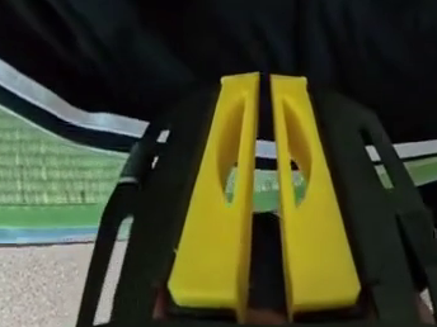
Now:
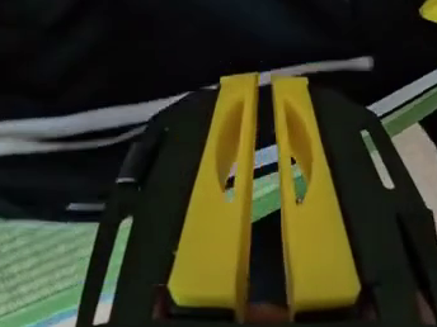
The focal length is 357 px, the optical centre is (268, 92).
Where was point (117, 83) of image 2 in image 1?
[141, 23]
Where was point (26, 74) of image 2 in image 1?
out of view
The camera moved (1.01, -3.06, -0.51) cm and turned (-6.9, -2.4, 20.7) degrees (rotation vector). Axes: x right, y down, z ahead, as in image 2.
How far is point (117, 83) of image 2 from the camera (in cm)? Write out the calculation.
Match in image 1: (141, 23)
Lens distortion: too large to triangulate
Depth ≈ 20.2 cm
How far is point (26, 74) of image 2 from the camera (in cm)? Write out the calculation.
Match in image 1: out of view, so can't triangulate
Depth ≈ 17.9 cm
